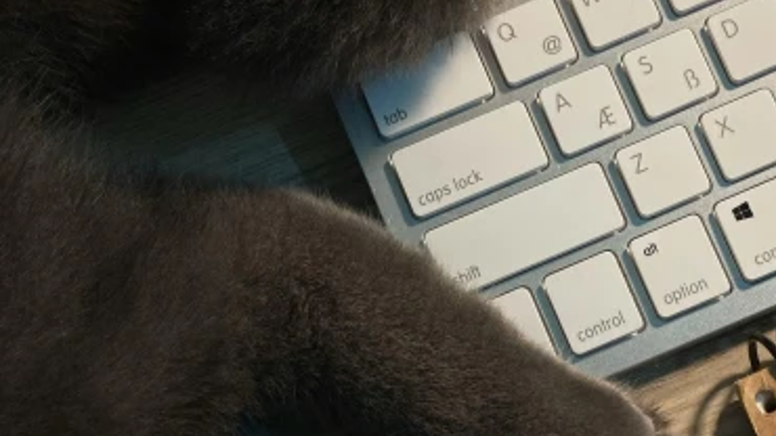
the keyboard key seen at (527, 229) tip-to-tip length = 0.040 metres
